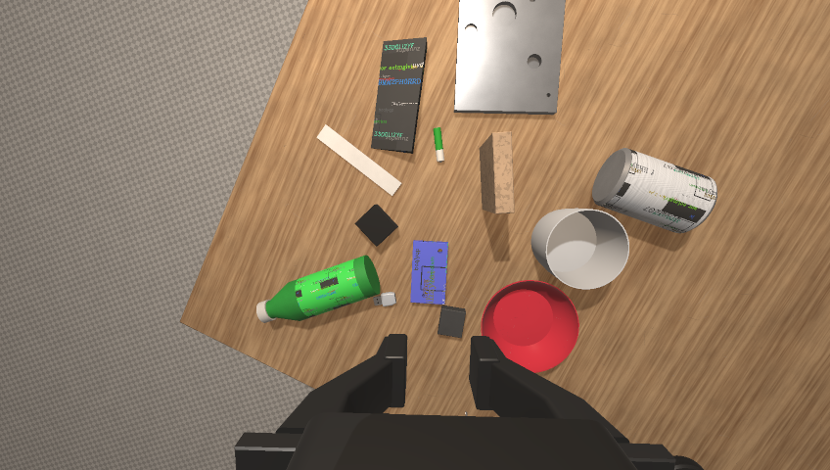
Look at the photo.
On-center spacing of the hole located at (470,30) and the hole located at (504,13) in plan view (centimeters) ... 4.5
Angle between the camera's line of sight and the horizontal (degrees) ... 83
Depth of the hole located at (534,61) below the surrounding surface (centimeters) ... 1.1
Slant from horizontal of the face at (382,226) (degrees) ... 0
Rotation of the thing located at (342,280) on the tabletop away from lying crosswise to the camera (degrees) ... 20
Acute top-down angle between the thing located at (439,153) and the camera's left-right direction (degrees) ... 83
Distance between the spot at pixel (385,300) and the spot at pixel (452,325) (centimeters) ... 10.1
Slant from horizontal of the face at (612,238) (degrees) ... 88
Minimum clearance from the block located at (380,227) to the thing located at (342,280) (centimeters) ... 1.9
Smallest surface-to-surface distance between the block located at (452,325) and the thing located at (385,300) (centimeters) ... 6.5
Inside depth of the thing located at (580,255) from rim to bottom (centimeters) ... 7.5
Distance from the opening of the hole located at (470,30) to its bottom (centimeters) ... 0.5
